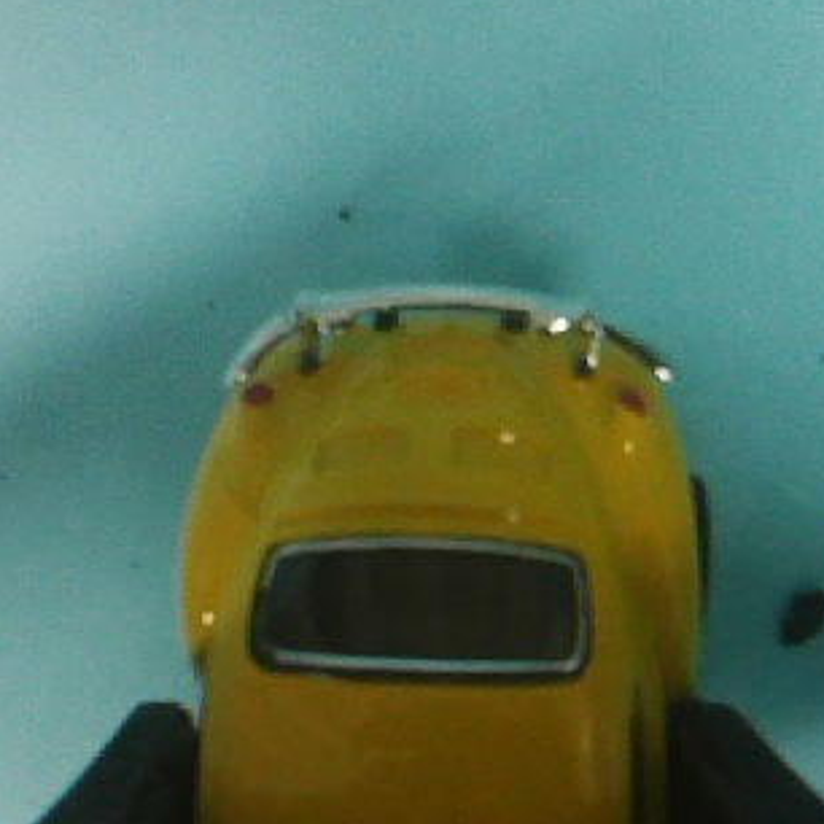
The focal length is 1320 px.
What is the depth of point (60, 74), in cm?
15.3
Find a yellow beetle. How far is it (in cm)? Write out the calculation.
Pixel: (442, 547)
Edges: (203, 740), (663, 740)
Span in the image = 663 - 203 = 460 px
True span ≈ 3.7 cm
Distance from the camera = focal length · true span / span in the image = 1320 · 3.7 / 460 = 10.6 cm
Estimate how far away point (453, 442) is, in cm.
10.7
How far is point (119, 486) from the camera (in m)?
0.158
